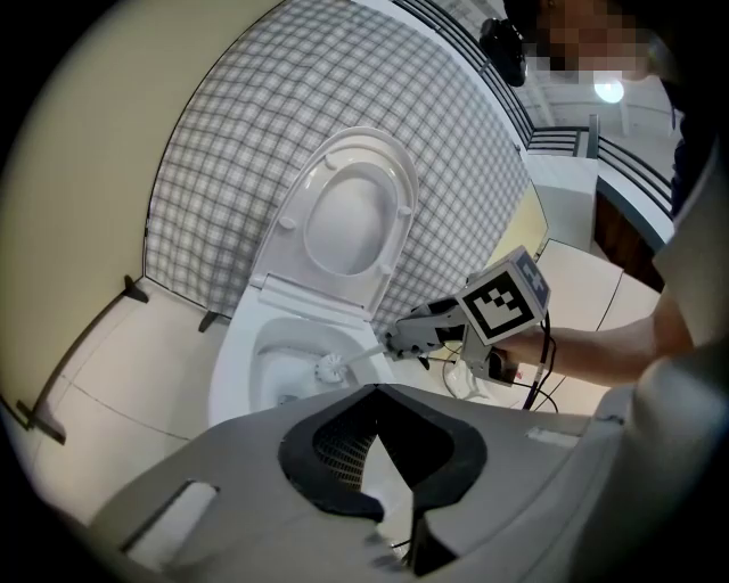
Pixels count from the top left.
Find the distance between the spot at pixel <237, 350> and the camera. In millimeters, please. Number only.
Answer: 229
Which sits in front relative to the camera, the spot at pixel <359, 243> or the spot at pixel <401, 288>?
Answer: spot at pixel <359, 243>
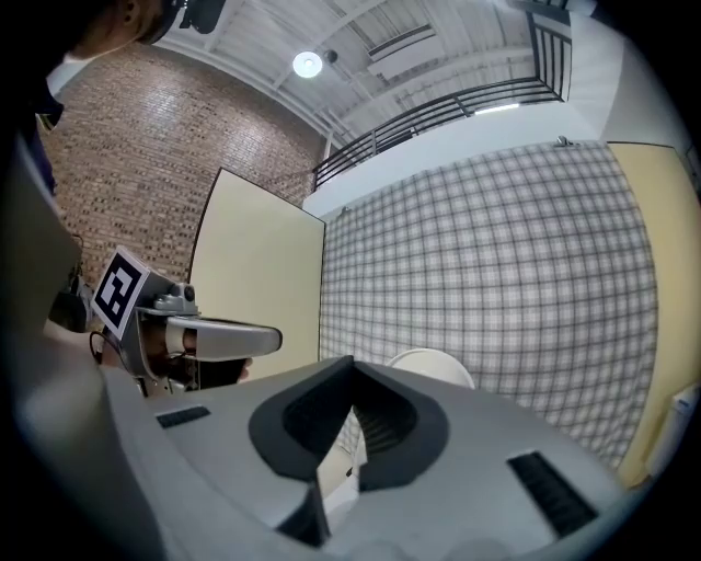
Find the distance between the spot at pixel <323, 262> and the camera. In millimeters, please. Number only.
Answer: 1297
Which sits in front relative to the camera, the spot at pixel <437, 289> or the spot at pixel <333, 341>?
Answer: spot at pixel <437, 289>
